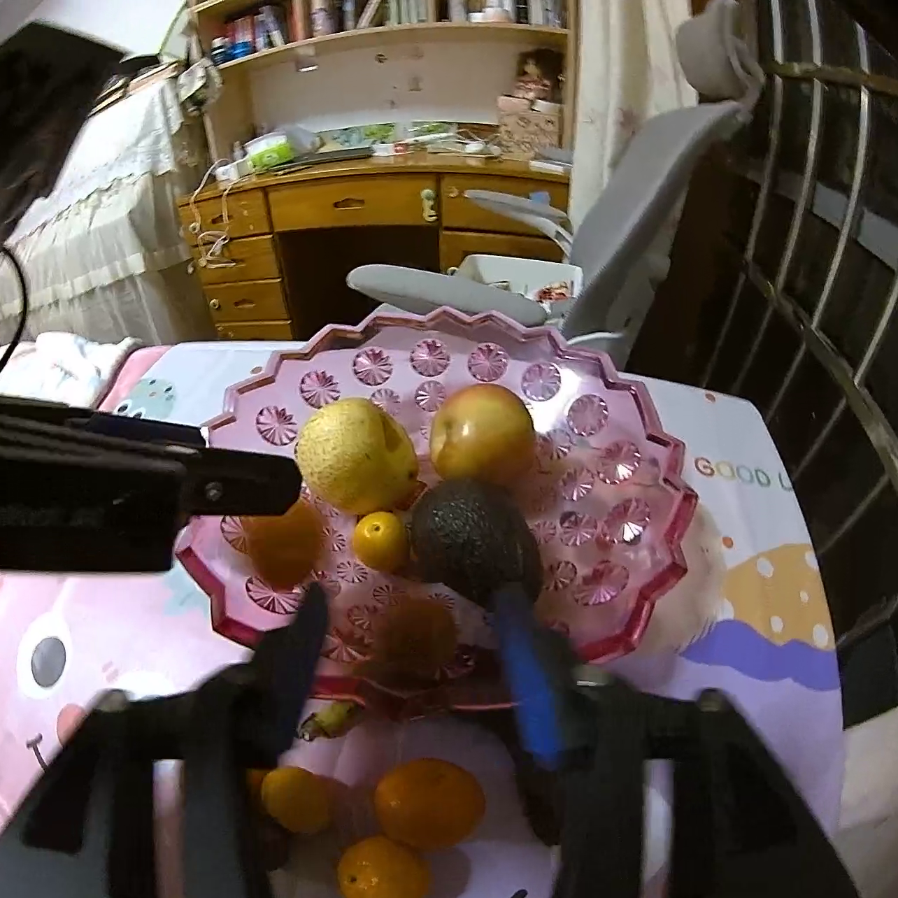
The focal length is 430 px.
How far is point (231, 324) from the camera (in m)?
1.355
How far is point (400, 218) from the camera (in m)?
0.982
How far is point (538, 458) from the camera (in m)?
0.279
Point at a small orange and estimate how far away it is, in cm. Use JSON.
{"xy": [427, 803], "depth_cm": 13.5}
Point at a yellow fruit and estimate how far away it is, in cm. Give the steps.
Position in the image: (357, 459)
Edge pixels: (309, 418), (403, 499)
Size in the image = √((403 − 309)² + (499 − 418)²) = 124 px
Actual size ≈ 7.0 cm
Depth = focal length × actual size ÷ size in the image = 430 × 7.0 ÷ 124 = 24.3 cm
